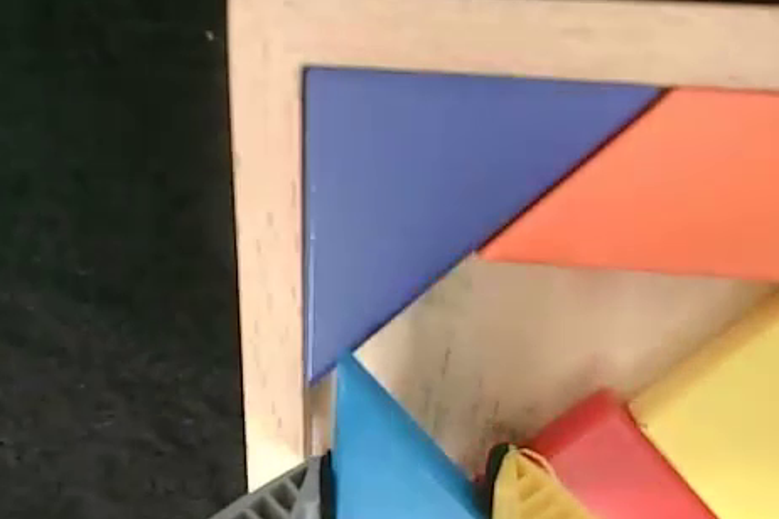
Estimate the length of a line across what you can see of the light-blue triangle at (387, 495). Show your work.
Actual span ≈ 2.4 cm
Endpoints: (330, 497), (479, 494)
Span in the image = √((479 - 330)² + (497 - 494)²) = 149 px
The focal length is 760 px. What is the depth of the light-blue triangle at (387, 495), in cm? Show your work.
Distance = focal length × actual span / span in the image = 760 × 2.4 / 149 = 12.2 cm
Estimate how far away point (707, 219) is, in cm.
10.7
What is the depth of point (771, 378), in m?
0.11
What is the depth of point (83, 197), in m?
0.12
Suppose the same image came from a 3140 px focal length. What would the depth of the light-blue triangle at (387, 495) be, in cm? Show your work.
Distance = focal length × actual span / span in the image = 3140 × 2.4 / 149 = 50.6 cm
